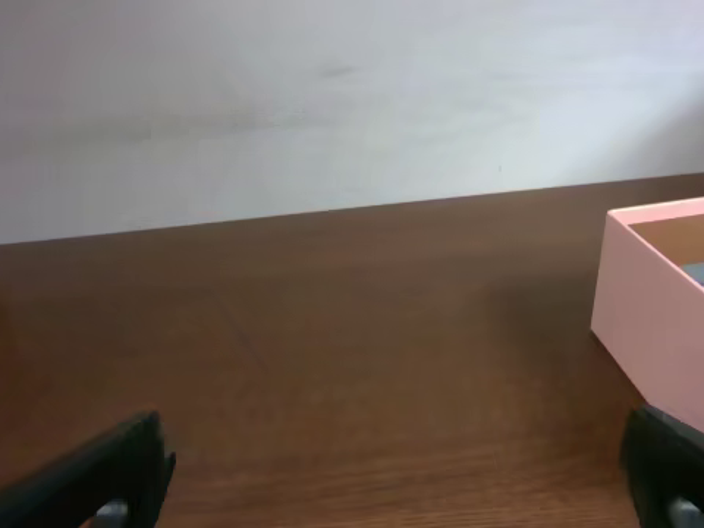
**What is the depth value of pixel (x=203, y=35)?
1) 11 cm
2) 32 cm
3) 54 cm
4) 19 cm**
3

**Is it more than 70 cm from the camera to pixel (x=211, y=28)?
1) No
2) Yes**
1

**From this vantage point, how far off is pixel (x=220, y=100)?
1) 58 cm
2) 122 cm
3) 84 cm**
1

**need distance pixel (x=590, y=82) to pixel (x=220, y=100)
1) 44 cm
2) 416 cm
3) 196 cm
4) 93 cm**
1

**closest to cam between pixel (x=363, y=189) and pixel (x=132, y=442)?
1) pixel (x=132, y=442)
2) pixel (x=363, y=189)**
1

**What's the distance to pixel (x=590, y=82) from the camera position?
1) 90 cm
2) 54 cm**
2

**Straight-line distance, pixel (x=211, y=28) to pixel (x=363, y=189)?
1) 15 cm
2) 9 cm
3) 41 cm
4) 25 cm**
4

